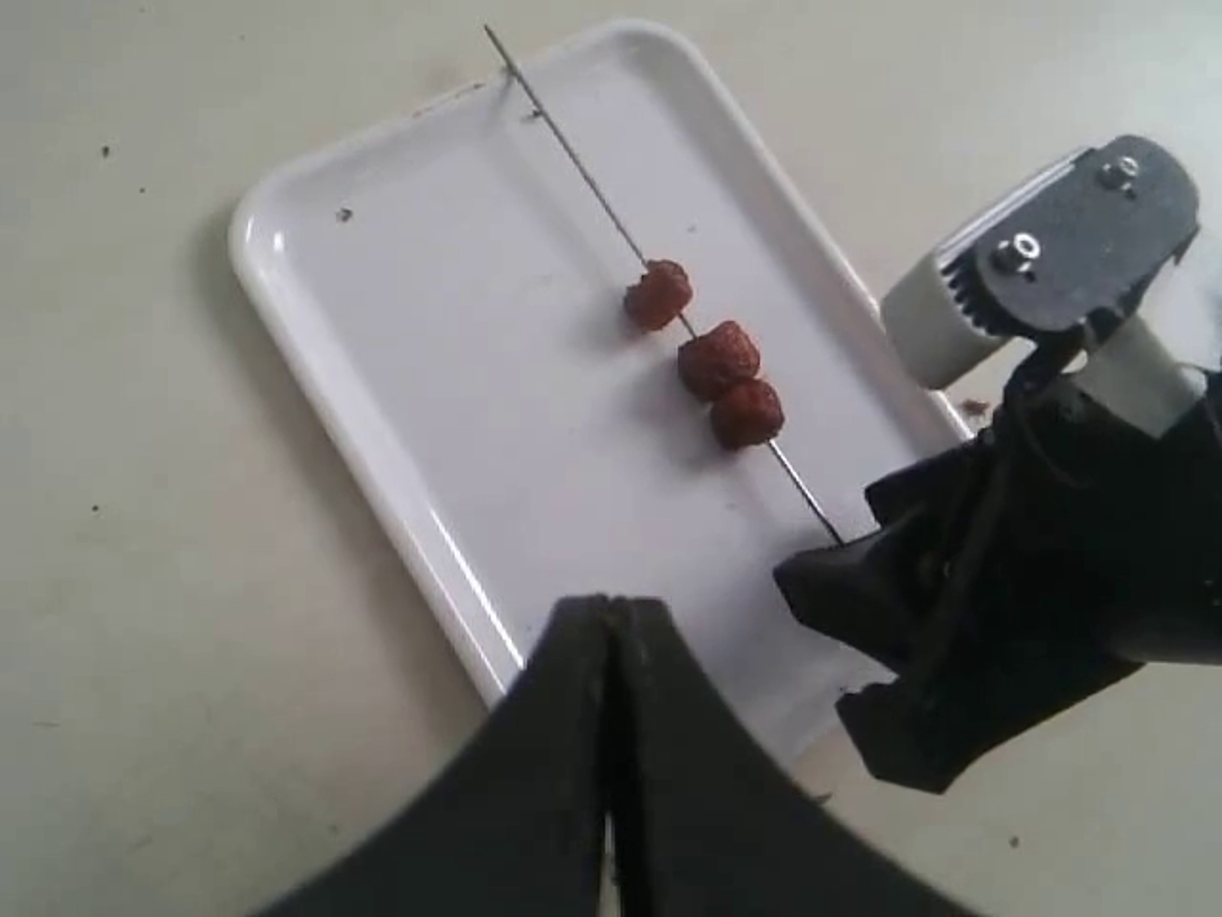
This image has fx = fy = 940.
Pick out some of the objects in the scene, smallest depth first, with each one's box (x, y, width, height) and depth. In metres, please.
red meatball: [710, 378, 75, 73], 0.322 m
red meatball: [678, 321, 82, 80], 0.326 m
red meatball: [624, 260, 69, 71], 0.331 m
white tray: [231, 21, 729, 737], 0.339 m

